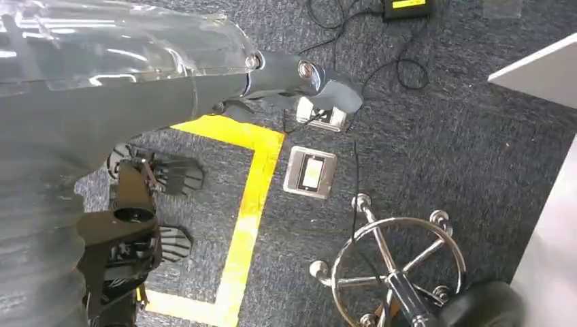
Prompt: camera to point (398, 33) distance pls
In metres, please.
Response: About 0.701 m.

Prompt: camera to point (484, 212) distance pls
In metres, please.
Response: About 0.758 m.

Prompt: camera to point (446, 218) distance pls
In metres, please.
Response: About 0.749 m.

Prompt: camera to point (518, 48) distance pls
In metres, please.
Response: About 0.713 m.

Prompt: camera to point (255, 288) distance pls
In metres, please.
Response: About 0.783 m.

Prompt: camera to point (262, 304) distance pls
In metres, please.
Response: About 0.789 m.

